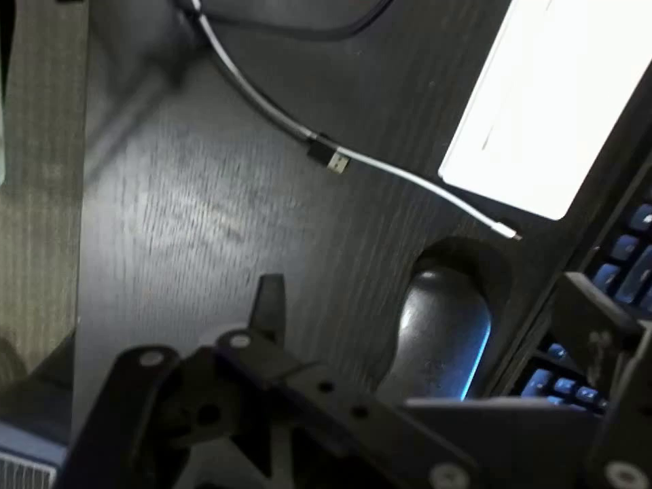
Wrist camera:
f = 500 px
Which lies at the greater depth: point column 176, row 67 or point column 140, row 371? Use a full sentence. Comparing how far point column 176, row 67 and point column 140, row 371 are from the camera, the farther is point column 176, row 67.
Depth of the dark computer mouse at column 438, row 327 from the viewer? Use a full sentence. The camera sees the dark computer mouse at column 438, row 327 at a depth of 15.9 inches.
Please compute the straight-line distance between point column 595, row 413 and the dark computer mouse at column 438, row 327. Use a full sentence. The segment joining point column 595, row 413 and the dark computer mouse at column 438, row 327 has a length of 5.5 inches.
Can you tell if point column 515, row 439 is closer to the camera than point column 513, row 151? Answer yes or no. yes
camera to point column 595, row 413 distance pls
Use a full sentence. The camera sees point column 595, row 413 at a depth of 15.5 inches.
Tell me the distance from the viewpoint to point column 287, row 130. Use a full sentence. From the lens, point column 287, row 130 is about 14.8 inches away.
